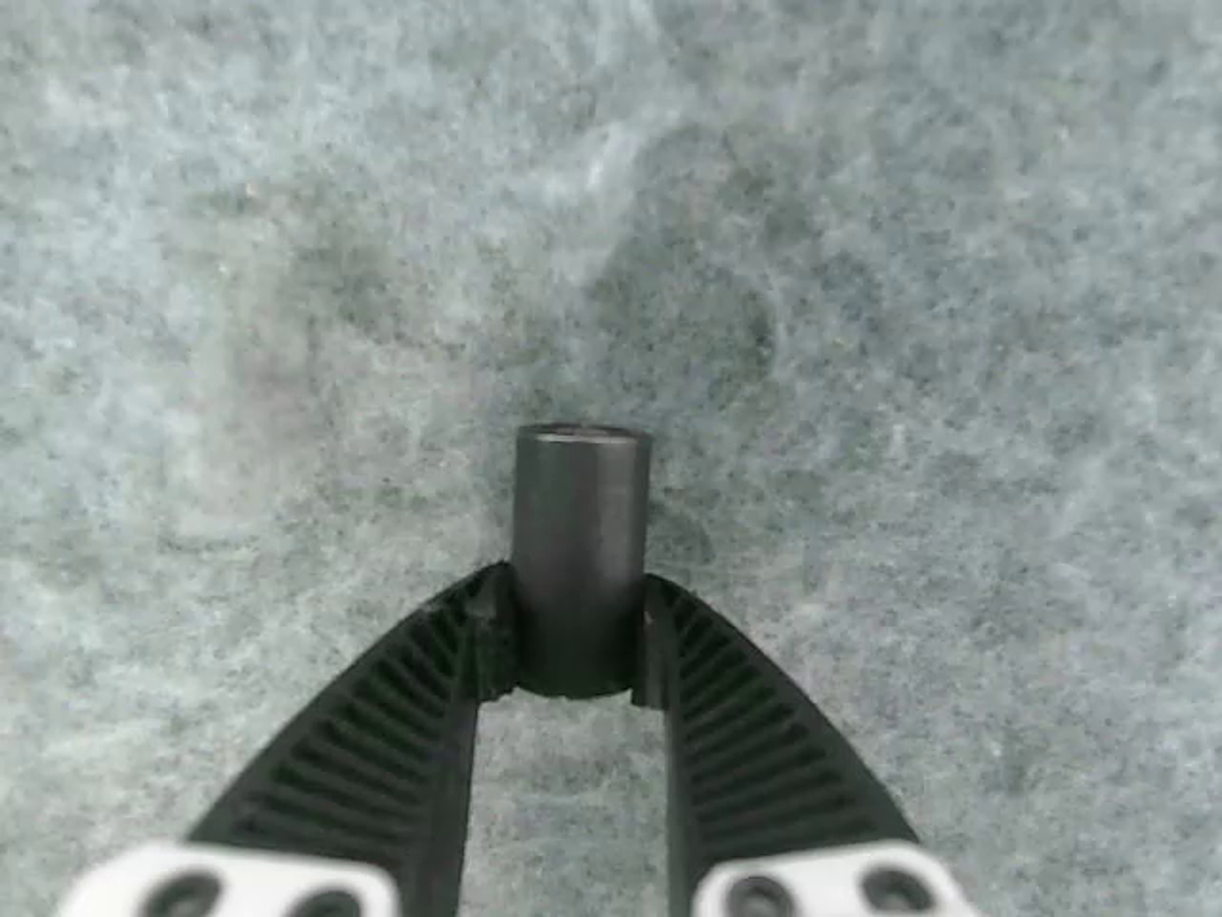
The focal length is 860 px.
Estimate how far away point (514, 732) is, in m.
0.140
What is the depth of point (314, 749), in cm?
8.8
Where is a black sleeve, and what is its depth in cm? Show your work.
Position in the image: (579, 505)
Endpoints: (567, 696), (585, 425)
Size in the image = sqrt((585 - 567)^2 + (696 - 425)^2) = 272 px
Actual size ≈ 3.7 cm
Distance from the camera = focal length * actual size / size in the image = 860 * 3.7 / 272 = 11.7 cm
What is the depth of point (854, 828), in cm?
8.2
